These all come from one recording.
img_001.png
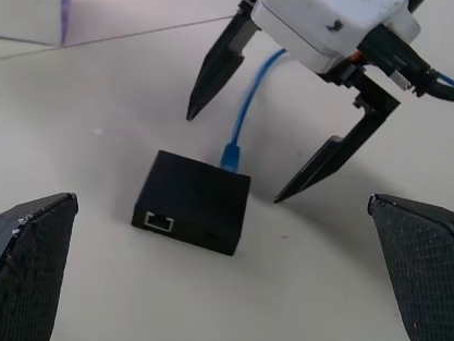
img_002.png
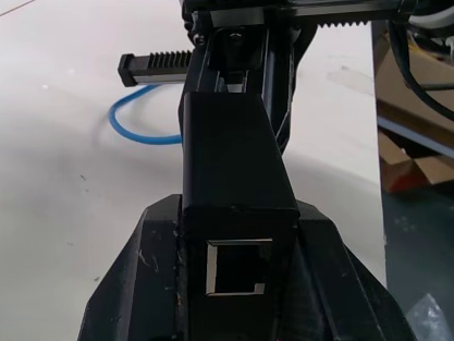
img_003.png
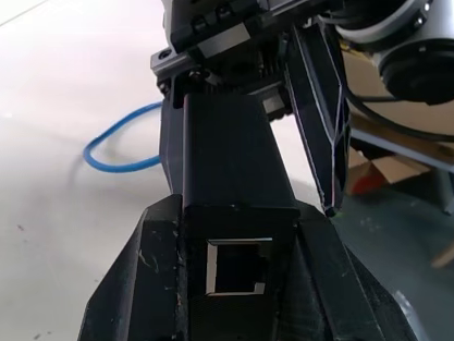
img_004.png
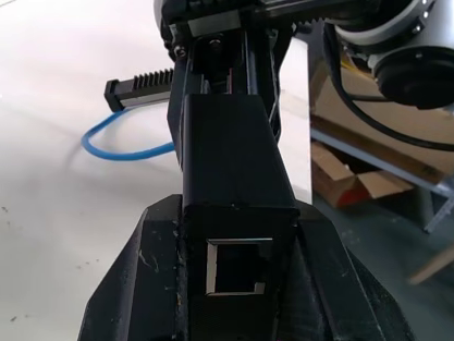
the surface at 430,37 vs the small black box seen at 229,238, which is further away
The surface at 430,37.
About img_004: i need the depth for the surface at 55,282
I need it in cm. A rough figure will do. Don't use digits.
Twenty-three centimetres.
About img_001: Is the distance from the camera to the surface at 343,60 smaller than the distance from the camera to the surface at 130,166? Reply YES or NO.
YES.
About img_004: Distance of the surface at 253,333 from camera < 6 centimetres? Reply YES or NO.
NO.
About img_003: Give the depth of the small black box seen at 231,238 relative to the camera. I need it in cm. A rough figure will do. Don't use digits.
Eight centimetres.
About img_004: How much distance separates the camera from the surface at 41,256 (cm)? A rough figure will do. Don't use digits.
Twenty-four centimetres.
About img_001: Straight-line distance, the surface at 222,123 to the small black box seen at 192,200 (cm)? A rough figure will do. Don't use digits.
Nine centimetres.
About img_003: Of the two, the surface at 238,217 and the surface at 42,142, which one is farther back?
The surface at 42,142.
